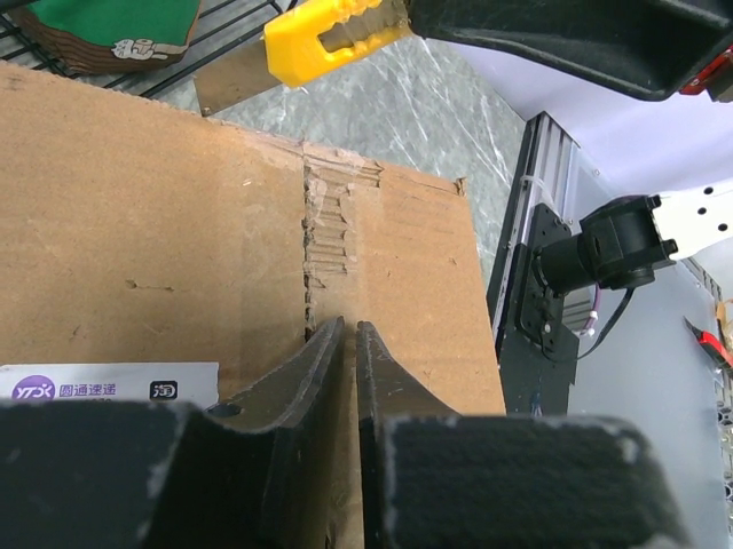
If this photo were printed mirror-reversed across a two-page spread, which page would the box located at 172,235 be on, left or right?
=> right
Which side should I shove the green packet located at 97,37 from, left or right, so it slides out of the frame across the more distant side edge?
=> left
